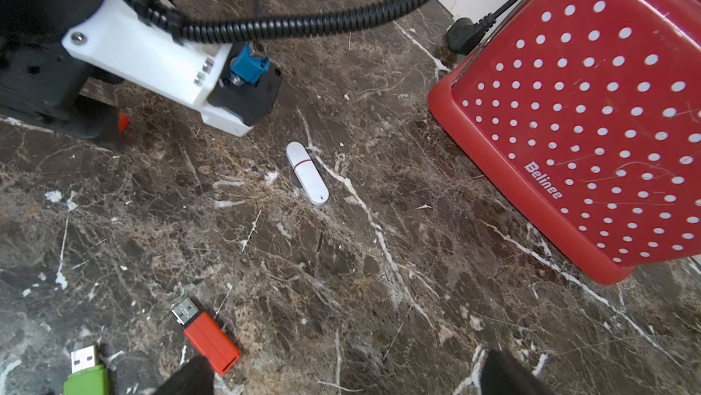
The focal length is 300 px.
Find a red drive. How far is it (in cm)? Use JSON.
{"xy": [212, 342], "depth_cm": 20.2}
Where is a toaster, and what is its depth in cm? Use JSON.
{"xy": [620, 116], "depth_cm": 22.8}
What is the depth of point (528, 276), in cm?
31.5
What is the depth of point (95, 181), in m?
0.221
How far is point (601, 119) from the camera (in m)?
0.237
